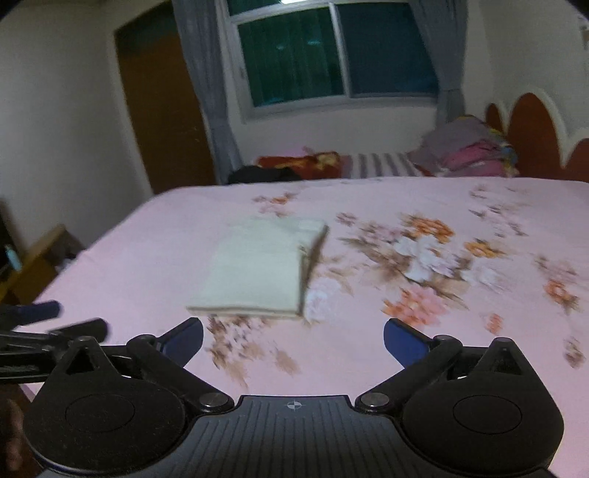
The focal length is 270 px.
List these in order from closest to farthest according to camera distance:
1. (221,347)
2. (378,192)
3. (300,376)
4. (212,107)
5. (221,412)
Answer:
(221,412), (300,376), (221,347), (378,192), (212,107)

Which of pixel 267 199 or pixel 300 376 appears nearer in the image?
pixel 300 376

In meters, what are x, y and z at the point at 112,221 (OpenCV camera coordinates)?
(-1.703, -0.315, 2.130)

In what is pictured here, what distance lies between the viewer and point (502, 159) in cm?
117.6

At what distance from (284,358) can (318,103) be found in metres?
2.02

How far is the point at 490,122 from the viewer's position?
56.86 inches

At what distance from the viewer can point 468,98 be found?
1.51 meters

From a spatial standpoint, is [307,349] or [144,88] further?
[144,88]

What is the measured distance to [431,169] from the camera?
1.44 m

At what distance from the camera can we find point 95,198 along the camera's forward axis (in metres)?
1.90

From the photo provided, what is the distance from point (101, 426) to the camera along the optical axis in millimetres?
38

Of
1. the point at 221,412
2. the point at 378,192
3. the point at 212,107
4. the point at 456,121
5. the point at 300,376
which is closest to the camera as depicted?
the point at 221,412

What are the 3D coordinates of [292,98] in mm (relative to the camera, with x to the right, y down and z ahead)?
(-25, -1224, 1897)

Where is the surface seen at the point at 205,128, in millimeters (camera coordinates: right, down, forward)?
(-742, -1050, 2005)

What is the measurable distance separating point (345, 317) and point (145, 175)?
8.846 feet

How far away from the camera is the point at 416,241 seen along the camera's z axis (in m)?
0.47

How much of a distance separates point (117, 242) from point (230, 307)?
509 mm

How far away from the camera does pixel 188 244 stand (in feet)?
1.93

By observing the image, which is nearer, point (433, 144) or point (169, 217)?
point (169, 217)

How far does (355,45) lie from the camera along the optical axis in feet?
5.15

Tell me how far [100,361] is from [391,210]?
0.60m

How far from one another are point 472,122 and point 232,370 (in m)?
1.91

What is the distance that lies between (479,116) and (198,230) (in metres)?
2.12
